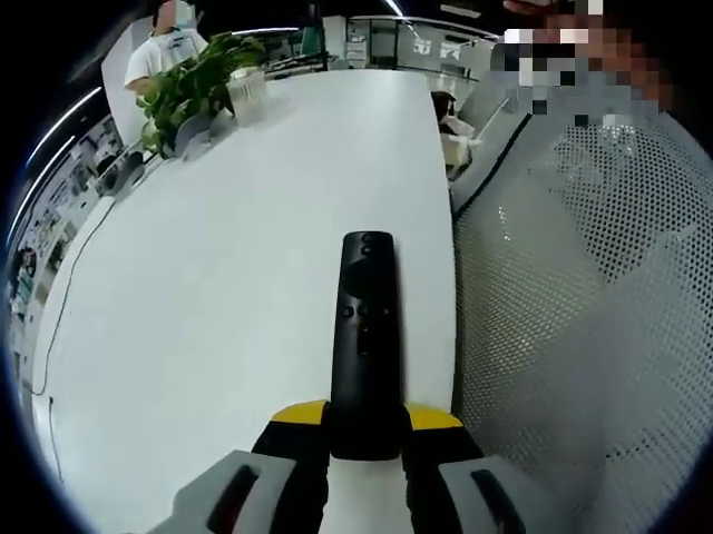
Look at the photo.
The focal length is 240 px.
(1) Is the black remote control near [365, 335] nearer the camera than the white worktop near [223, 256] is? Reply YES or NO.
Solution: YES
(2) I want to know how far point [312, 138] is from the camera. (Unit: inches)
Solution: 12.0 in
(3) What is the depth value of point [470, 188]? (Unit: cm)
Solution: 19.6 cm
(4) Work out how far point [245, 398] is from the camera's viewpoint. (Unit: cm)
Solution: 12.5 cm
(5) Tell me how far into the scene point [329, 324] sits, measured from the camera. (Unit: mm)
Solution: 152 mm
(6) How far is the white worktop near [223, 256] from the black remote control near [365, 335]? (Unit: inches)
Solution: 6.2 in
